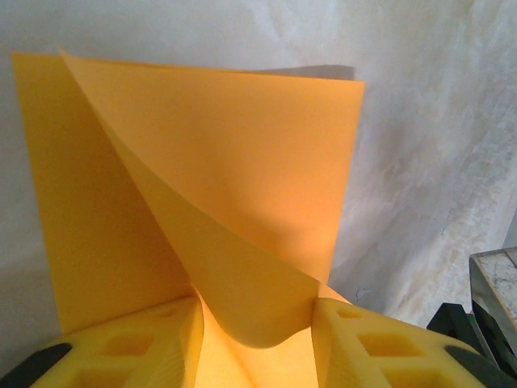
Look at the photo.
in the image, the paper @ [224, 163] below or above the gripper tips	Above.
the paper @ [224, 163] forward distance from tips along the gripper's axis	0.8 cm.
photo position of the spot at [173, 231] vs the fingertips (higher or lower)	Higher.
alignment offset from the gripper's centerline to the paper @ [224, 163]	Left 0.8 cm; up 4.4 cm.
